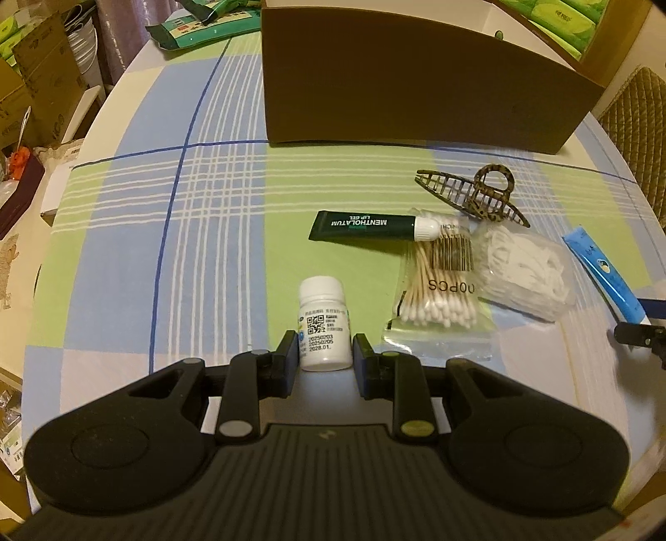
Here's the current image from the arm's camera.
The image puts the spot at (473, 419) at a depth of 5.9 cm.
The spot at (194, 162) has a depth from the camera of 23.0 cm.
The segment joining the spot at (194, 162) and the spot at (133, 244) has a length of 8.5 cm.
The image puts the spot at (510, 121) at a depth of 24.0 cm.
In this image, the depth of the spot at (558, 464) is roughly 3.9 cm.
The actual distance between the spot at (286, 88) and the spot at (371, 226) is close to 11.6 cm.
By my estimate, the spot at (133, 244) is 19.2 cm from the camera.
